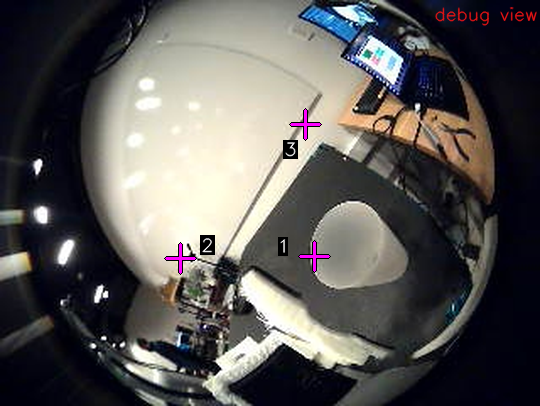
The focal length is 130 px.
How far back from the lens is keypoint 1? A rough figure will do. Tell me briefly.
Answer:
Relative to the camera, keypoint 1 sits at a depth of 0.14 metres.
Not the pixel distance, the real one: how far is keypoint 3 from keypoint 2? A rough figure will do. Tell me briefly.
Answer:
The direct distance between keypoint 3 and keypoint 2 works out to 2.05 metres.
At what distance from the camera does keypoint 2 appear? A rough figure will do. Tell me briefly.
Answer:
Looking through the camera, keypoint 2 is about 1.45 metres away.
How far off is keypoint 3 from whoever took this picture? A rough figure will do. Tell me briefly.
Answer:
From the viewpoint of this photo, keypoint 3 is 0.63 metres away.
